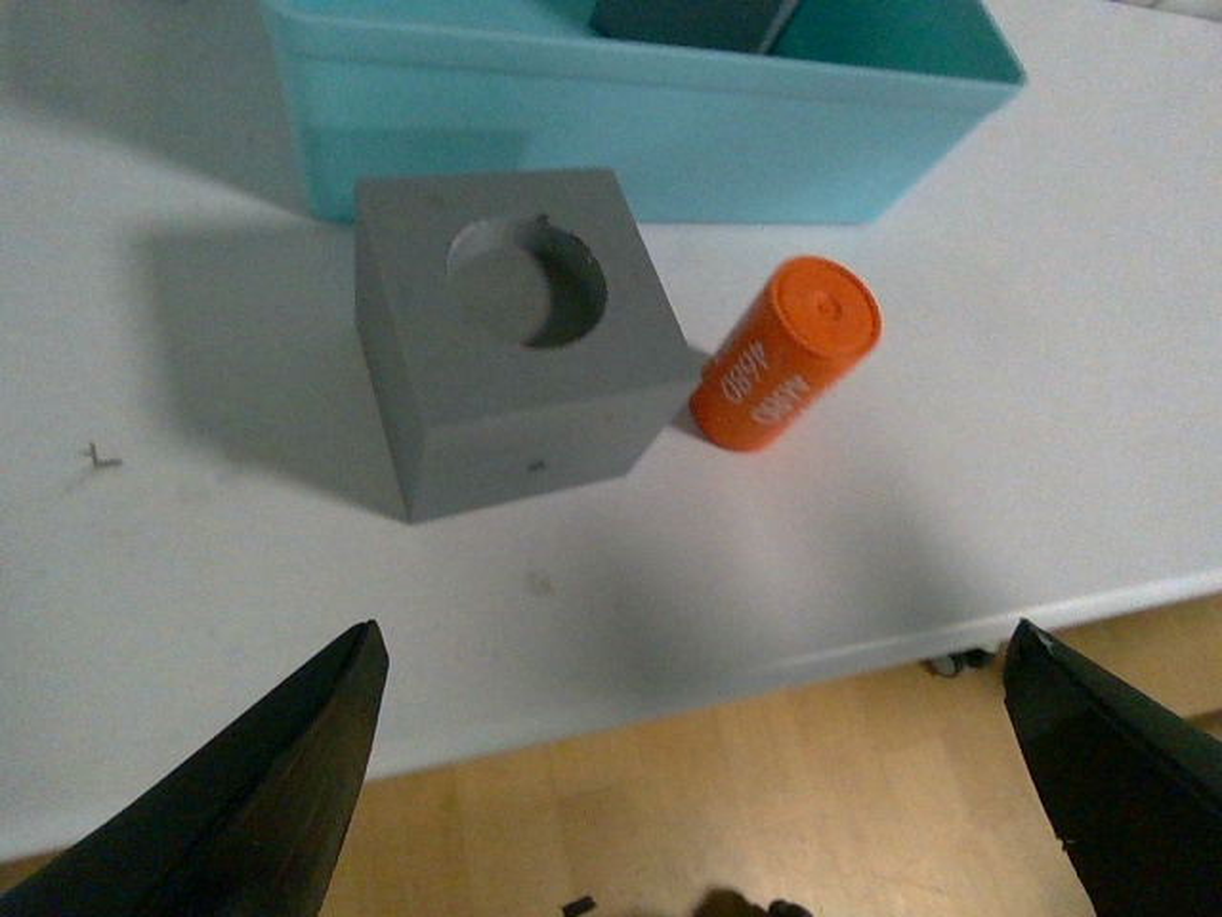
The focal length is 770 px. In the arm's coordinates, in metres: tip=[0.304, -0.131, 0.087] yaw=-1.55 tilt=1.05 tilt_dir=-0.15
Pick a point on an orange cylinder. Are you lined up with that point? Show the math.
Orange cylinder: pixel (812, 323)
Going straight down, the gripper lands at: (473, 781)
Error right in the picture: about 0.089 m
Error up in the picture: about 0.141 m
Picture right, in the arm's axes = (cos(yaw), sin(yaw)) = (cos(-1.55), sin(-1.55)) = (0.021, -1.000)
Picture up, in the arm's axes = (-sin(yaw), cos(yaw)) = (1.000, 0.021)
Move = error right * picture right + error up * picture up = 0.089 * (0.021, -1.000) + 0.141 * (1.000, 0.021) = (0.143, -0.086) m
New position = tip + move = (0.304, -0.131) + (0.143, -0.086) = (0.447, -0.217) m
Length of the move = sqrt(0.143^2 + (-0.086)^2) = 0.167 m
Lined up (within 0.02 m)? 0.167 >= 0.02, so no
